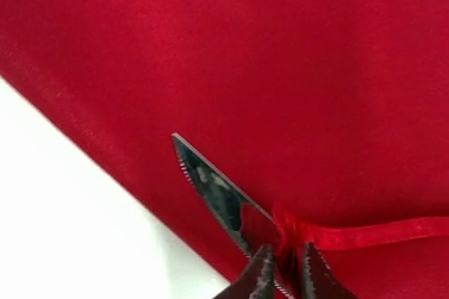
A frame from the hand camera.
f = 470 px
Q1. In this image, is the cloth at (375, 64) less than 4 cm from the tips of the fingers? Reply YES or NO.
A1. NO

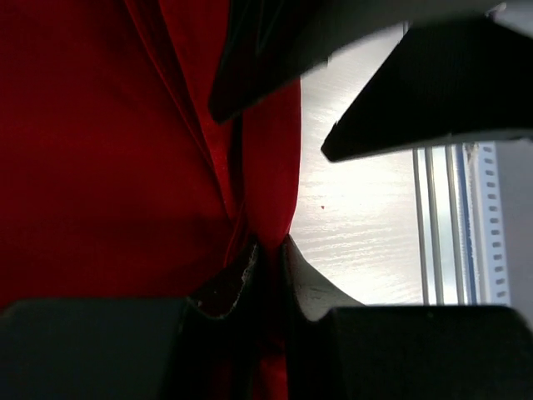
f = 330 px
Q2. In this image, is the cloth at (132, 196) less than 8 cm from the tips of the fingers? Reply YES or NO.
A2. YES

